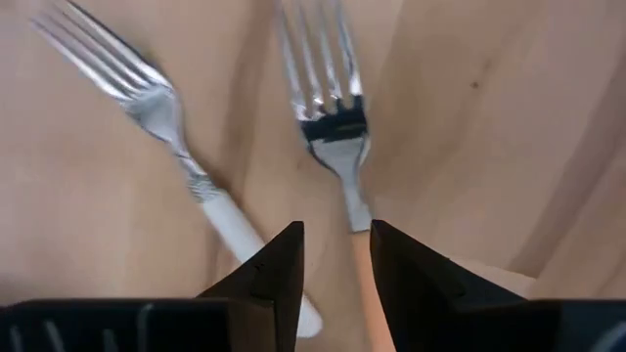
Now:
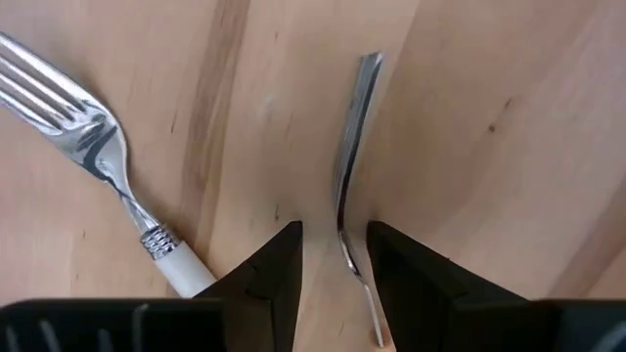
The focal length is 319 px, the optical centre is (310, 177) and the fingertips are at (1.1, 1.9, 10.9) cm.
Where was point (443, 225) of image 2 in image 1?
[435, 173]
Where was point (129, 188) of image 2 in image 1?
[182, 145]
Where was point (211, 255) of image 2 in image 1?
[245, 200]
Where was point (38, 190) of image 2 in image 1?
[109, 149]
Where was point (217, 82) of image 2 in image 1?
[253, 51]
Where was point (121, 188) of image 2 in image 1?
[176, 146]
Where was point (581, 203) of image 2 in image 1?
[552, 148]
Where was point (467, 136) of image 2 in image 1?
[454, 92]
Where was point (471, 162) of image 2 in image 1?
[459, 114]
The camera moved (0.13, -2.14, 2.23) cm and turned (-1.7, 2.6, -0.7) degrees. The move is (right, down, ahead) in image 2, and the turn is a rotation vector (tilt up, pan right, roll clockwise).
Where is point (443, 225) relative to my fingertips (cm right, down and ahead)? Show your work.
Match in image 1: (435, 173)
Lens distortion: small
Without the rotation = (435, 173) rotated by (1.7, -2.6, 0.7) degrees = (419, 165)
Parallax in y = 165 - 225 = -60 px
Pixels from centre = 165 - 177 = -12 px
Depth = (focal length * move down - pixels from centre * move ahead) / parallax = (319 * (-2.14) - (-12) * 2.23) / (-60) = (-682.66 - (-26.76)) / (-60) = -655.9 / (-60) = 10.9 cm
Right of the camera = (x - centre x) * depth / focal length = (443 - 310) * 10.9 / 319 = 4.5 cm
Down from the camera = (y - centre y) * depth / focal length = (225 - 177) * 10.9 / 319 = 1.6 cm
Offset = (right, down, depth) - fingertips = (4.5, 1.6, 10.9) - (1.1, 1.9, 10.9) = (3.4, -0.3, 0.0) cm
Would the fingertips close on that exact spot? maybe
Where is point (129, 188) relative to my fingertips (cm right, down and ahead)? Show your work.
Match in image 1: (182, 145)
Lens distortion: small
Without the rotation = (182, 145) rotated by (1.7, -2.6, 0.7) degrees = (165, 133)
Parallax in y = 133 - 188 = -55 px
Pixels from centre = 133 - 177 = -44 px
Depth = (focal length * move down - pixels from centre * move ahead) / parallax = (319 * (-2.14) - (-44) * 2.23) / (-55) = (-682.66 - (-98.12)) / (-55) = -584.54 / (-55) = 10.6 cm
Right of the camera = (x - centre x) * depth / focal length = (129 - 310) * 10.6 / 319 = -6.0 cm
Down from the camera = (y - centre y) * depth / focal length = (188 - 177) * 10.6 / 319 = 0.4 cm
Offset = (right, down, depth) - fingertips = (-6.0, 0.4, 10.6) - (1.1, 1.9, 10.9) = (-7.1, -1.5, -0.3) cm
Would the fingertips close on that exact spot? no
